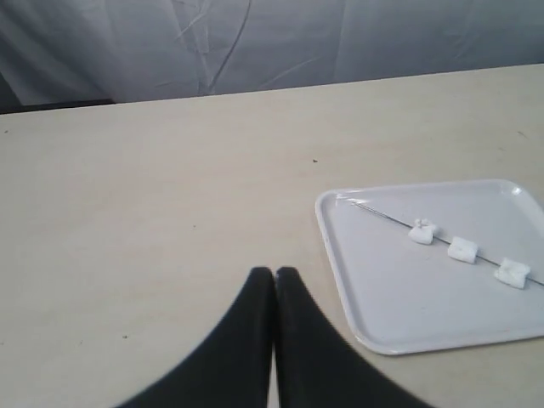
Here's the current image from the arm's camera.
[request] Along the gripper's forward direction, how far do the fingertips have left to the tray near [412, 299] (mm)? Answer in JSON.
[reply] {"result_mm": 233}
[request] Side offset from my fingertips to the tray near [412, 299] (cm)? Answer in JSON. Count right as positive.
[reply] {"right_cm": 13.2}
